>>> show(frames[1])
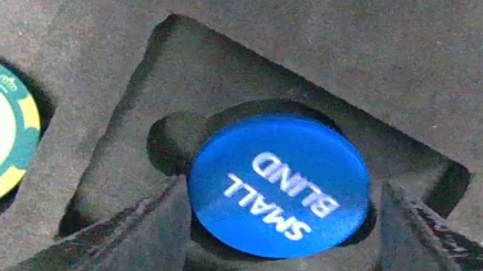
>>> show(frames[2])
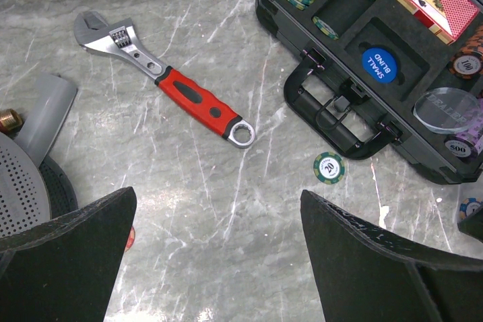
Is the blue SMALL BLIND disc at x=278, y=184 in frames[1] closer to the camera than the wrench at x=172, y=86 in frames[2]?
Yes
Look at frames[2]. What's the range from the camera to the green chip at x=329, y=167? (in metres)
Approximately 0.358 metres
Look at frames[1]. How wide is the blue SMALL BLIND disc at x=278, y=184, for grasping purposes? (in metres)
Approximately 0.048 metres
